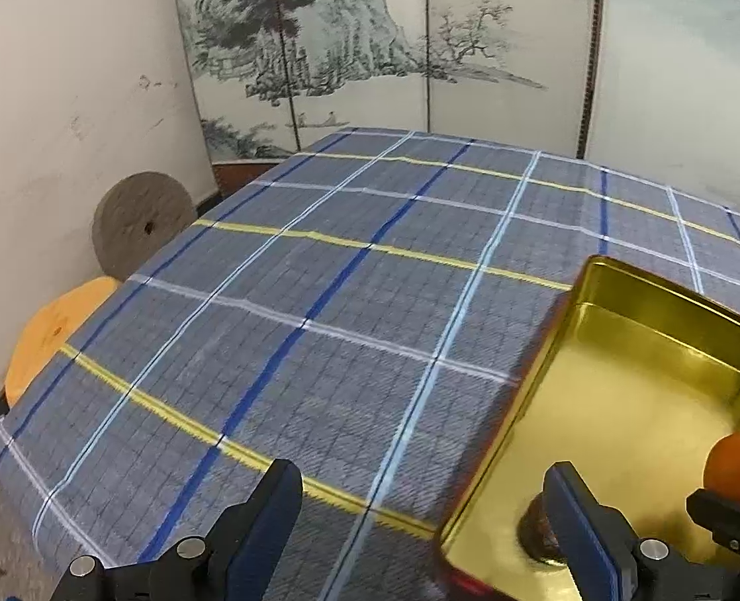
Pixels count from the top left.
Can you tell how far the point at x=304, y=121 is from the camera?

I'd estimate 133.3 centimetres.

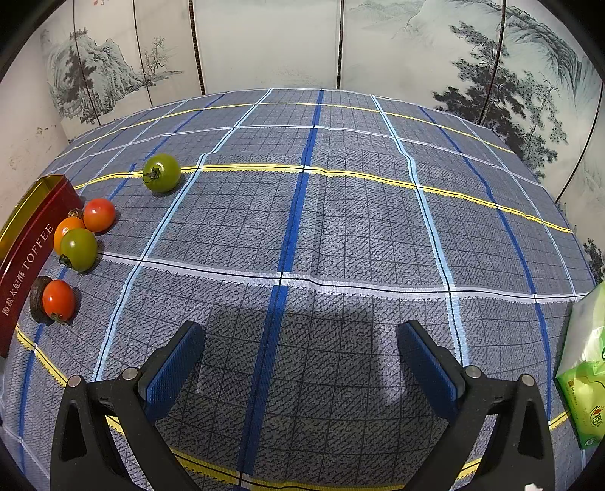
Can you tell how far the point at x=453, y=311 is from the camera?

I'd estimate 11.5 centimetres.

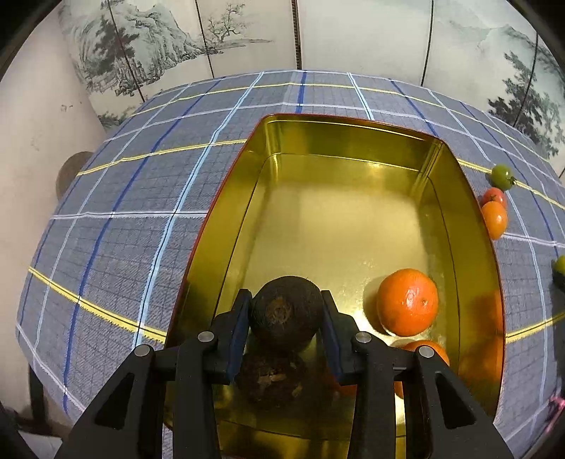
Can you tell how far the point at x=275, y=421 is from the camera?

I'd estimate 9.7 centimetres.

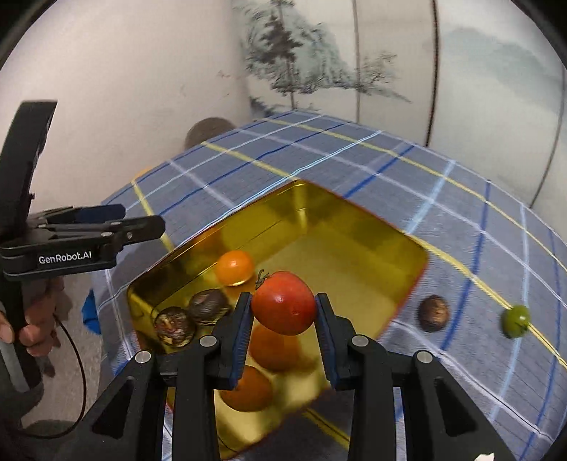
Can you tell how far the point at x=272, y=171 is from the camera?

I'd estimate 38.5 centimetres.

